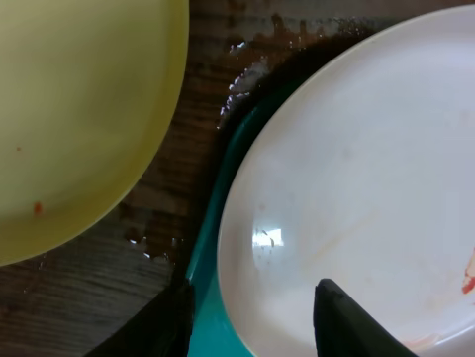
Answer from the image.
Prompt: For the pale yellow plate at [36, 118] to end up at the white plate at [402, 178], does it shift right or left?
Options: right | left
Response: right

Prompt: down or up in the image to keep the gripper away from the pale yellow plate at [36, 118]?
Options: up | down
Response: down

